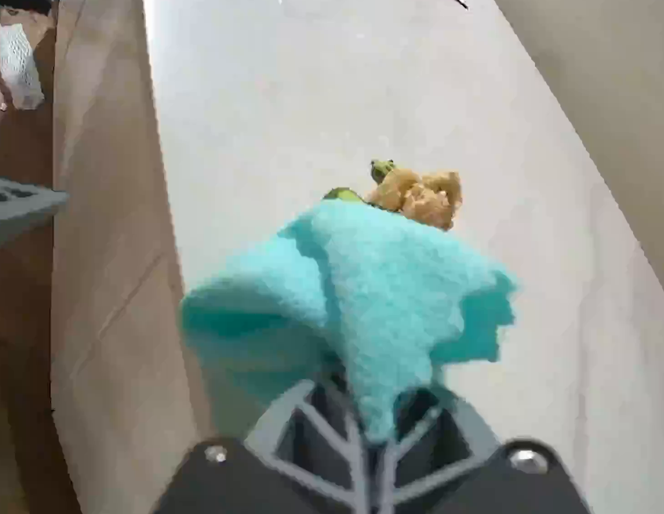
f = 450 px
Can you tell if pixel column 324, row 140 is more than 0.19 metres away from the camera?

yes

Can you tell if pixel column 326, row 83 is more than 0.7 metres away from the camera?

no

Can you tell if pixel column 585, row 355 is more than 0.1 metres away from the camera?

yes

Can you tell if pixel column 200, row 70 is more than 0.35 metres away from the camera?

no

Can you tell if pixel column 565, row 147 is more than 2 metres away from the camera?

no

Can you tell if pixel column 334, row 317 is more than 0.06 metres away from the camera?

yes

